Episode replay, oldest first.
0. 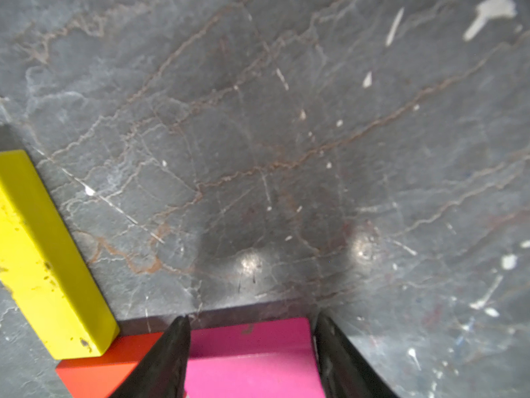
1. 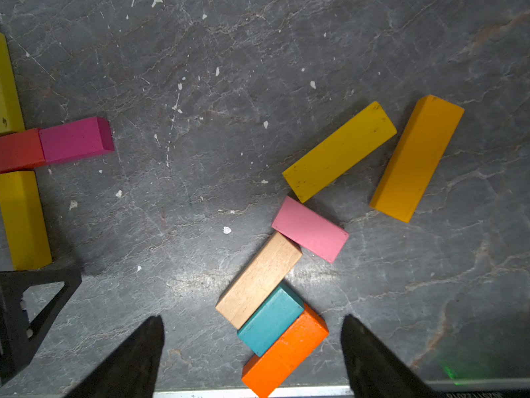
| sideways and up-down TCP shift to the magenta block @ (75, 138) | left by 0.17 meters / up by 0.04 meters |
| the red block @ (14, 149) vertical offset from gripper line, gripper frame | up by 0.03 meters |
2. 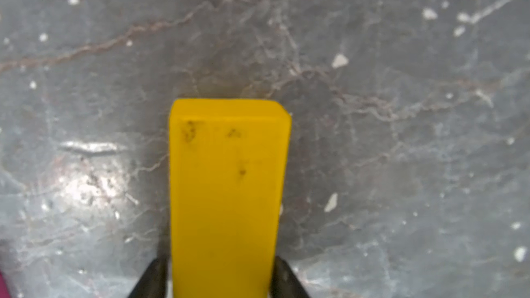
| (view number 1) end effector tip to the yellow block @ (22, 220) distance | 0.26 meters |
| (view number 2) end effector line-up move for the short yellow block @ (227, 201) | right by 0.00 meters / up by 0.04 meters |
